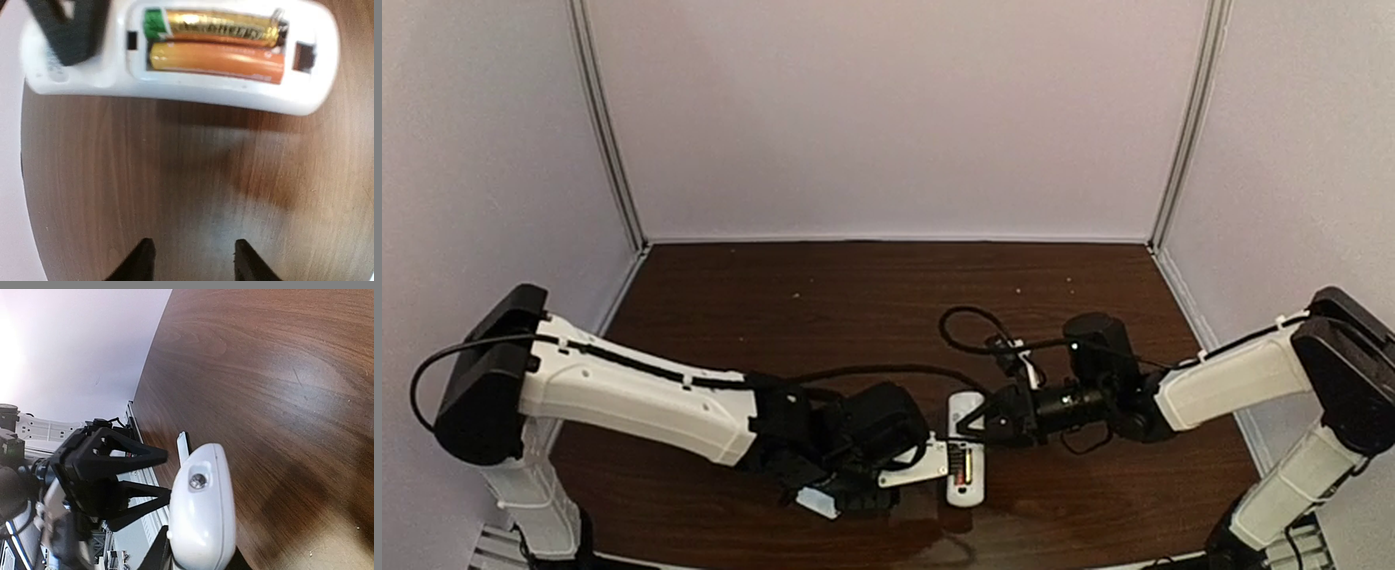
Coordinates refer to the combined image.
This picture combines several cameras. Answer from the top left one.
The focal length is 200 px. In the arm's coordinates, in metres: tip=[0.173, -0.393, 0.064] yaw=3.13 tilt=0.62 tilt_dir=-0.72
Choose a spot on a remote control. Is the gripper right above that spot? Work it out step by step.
Remote control: at (234, 96)
Going straight down, the gripper lands at: (230, 212)
Error right in the image ≈ 0.023 m
Error up in the image ≈ 0.071 m
Image right, in the arm's axes = (cos(yaw), sin(yaw)) = (cos(3.13), sin(3.13)) = (-1.000, 0.012)
Image up, in the arm's axes = (-sin(yaw), cos(yaw)) = (-0.012, -1.000)
Move = error right · image right + error up · image up = 0.023 · (-1.000, 0.012) + 0.071 · (-0.012, -1.000) = (-0.024, -0.071) m
New position = tip + move = (0.173, -0.393) + (-0.024, -0.071) = (0.149, -0.464) m
Length of the move = √((-0.024)² + (-0.071)²) = 0.075 m
Lined up (within 0.02 m)? 0.075 ≥ 0.02, so no
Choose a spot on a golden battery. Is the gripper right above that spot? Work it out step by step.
Golden battery: at (222, 24)
Going straight down, the gripper lands at: (230, 212)
Error right in the image ≈ 0.024 m (measured parallel to the ground, though from here the point appears left of the landing spot)
Error up in the image ≈ 0.092 m
Image right, in the arm's axes = (cos(yaw), sin(yaw)) = (cos(3.13), sin(3.13)) = (-1.000, 0.012)
Image up, in the arm's axes = (-sin(yaw), cos(yaw)) = (-0.012, -1.000)
Move = error right · image right + error up · image up = 0.024 · (-1.000, 0.012) + 0.092 · (-0.012, -1.000) = (-0.025, -0.092) m
New position = tip + move = (0.173, -0.393) + (-0.025, -0.092) = (0.148, -0.485) m
Length of the move = √((-0.025)² + (-0.092)²) = 0.095 m
Lined up (within 0.02 m)? 0.095 ≥ 0.02, so no
